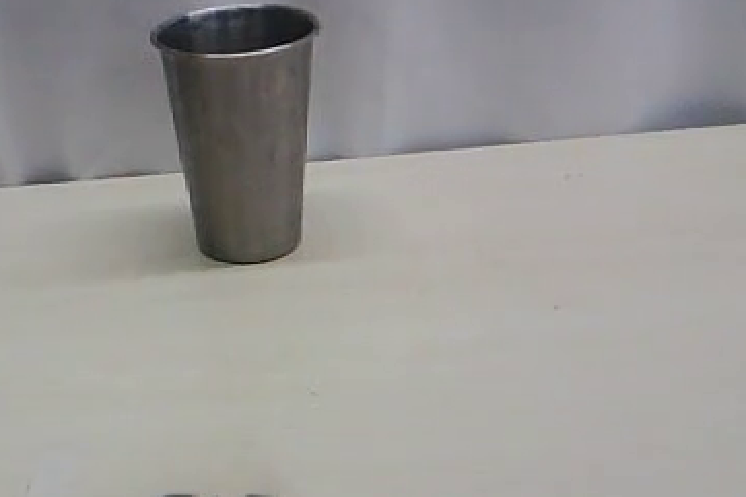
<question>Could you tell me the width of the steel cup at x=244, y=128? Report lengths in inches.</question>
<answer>about 2.8 inches</answer>
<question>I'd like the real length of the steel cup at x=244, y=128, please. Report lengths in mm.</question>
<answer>about 143 millimetres</answer>
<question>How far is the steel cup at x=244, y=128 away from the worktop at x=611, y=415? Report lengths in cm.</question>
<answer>about 23.1 centimetres</answer>
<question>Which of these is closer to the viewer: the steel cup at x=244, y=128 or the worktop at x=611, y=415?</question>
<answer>the worktop</answer>
